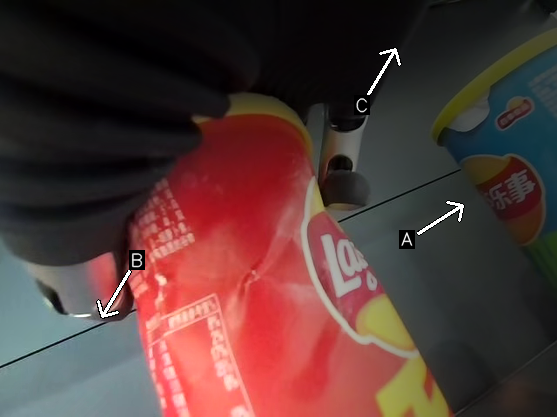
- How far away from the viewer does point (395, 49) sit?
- 0.069 metres
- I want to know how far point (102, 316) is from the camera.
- 0.086 metres
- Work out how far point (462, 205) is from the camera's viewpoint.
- 0.326 metres
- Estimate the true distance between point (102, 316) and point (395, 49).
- 0.112 metres
